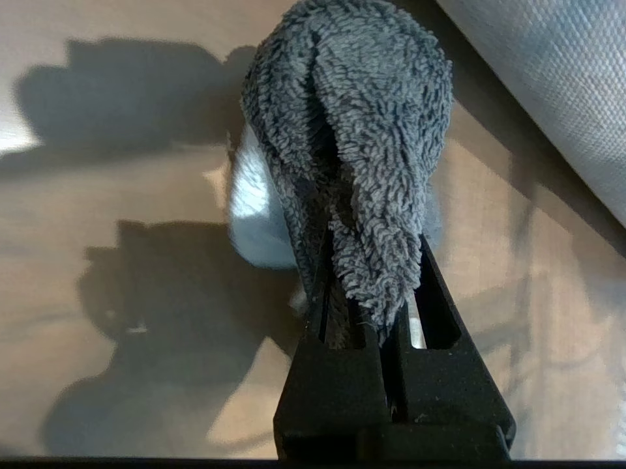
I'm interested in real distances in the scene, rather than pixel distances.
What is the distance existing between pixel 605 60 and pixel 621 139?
0.163ft

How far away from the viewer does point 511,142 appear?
0.867 feet

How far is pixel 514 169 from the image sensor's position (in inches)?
10.61

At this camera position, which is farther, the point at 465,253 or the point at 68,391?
the point at 465,253

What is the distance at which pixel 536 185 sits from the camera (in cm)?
28.3

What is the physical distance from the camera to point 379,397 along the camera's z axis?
73mm

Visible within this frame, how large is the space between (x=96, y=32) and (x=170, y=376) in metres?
0.144

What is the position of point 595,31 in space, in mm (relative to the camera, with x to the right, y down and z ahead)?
(114, -82, 163)

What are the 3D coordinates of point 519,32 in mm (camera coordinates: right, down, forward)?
(86, -84, 171)

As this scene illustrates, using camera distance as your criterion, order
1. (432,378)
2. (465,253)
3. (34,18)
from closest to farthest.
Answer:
(432,378) → (34,18) → (465,253)

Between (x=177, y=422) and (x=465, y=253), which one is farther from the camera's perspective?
(x=465, y=253)

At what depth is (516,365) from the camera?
0.317 m

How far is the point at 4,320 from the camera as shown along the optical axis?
0.528ft

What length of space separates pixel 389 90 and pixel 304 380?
67mm

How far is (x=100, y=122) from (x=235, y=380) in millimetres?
131

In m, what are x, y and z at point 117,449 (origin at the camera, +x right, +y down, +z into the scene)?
(-0.086, 0.095, 0.186)

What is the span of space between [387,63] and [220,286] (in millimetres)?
131

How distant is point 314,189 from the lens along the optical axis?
0.113 m

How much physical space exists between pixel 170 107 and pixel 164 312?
0.286 ft

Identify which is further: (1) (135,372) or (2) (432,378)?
(1) (135,372)

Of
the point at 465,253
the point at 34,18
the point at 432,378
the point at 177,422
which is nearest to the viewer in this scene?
the point at 432,378

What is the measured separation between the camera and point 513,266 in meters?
0.291

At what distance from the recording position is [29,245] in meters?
0.160
